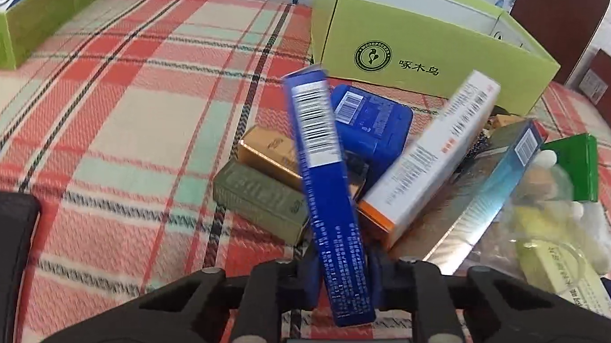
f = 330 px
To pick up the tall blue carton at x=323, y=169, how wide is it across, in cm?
Something like 1.6 centimeters.
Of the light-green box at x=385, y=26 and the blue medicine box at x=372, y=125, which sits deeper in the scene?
The light-green box is more distant.
